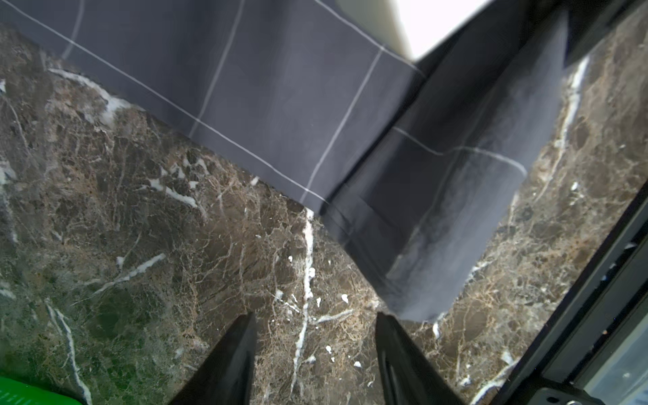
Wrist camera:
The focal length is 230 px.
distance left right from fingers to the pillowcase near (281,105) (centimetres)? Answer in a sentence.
Compared with the fingertips, the pillowcase near (281,105) sits off to the side by 2.5 centimetres left.
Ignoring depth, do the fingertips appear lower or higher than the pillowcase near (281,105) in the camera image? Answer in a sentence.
In the camera image, the fingertips appear lower than the pillowcase near (281,105).
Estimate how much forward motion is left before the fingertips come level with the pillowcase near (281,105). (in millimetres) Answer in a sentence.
Along the tool axis, the pillowcase near (281,105) sits beyond the tool tip by 92 millimetres.
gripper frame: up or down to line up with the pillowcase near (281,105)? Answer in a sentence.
In the gripper frame, pointing straight at the pillowcase near (281,105) requires the gripper to move up.
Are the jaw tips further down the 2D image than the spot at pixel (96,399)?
No.
